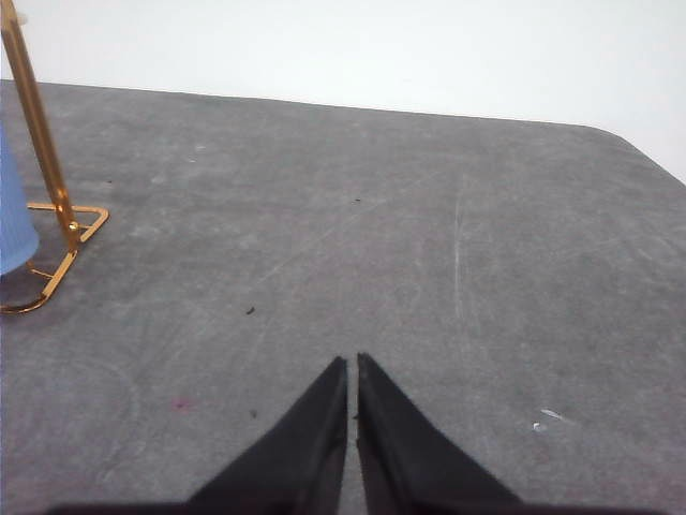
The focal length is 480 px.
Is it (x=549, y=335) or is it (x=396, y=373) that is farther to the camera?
(x=549, y=335)

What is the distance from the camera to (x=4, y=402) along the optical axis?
0.783 feet

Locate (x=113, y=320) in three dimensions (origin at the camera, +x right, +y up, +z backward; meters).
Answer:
(-0.144, -0.039, -0.294)

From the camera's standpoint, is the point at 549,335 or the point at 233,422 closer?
the point at 233,422

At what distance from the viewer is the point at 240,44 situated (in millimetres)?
645

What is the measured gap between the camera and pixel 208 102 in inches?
25.89

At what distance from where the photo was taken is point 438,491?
0.068m

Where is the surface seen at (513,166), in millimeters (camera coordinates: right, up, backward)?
(186, 103, -560)

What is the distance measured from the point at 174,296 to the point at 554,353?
0.803 feet

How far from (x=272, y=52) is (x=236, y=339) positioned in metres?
0.486

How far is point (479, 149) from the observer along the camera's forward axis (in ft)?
1.953

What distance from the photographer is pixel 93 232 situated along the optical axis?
1.206 feet

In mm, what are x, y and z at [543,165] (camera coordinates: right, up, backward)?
(224, 106, -568)

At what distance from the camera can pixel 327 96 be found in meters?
0.683

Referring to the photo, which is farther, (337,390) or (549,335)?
(549,335)

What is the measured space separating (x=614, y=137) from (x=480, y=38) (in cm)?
23.5

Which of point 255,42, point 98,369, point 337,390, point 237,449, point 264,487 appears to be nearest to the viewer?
point 264,487

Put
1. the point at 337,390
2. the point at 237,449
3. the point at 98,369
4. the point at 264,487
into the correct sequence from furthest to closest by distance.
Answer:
the point at 98,369
the point at 237,449
the point at 337,390
the point at 264,487

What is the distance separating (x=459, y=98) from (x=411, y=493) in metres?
0.683

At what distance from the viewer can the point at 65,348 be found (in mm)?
273

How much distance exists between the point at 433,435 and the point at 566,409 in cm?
21.7

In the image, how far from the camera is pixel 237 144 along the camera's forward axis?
21.39 inches

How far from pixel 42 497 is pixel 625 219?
495mm
